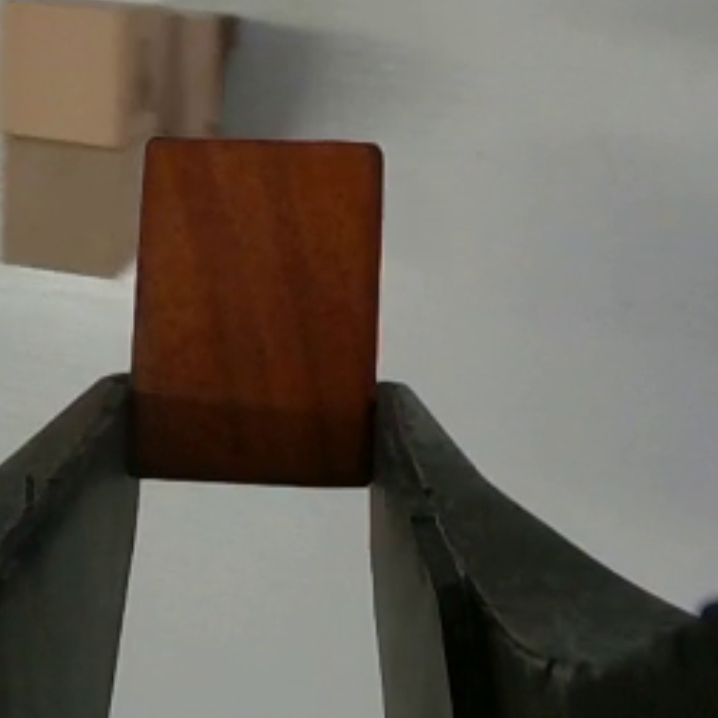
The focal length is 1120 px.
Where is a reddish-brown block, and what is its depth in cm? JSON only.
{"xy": [260, 235], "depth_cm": 14.1}
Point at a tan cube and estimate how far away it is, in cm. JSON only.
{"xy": [84, 64], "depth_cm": 24.4}
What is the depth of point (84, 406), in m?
0.13
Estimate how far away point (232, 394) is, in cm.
13.9
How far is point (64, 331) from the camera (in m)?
0.38
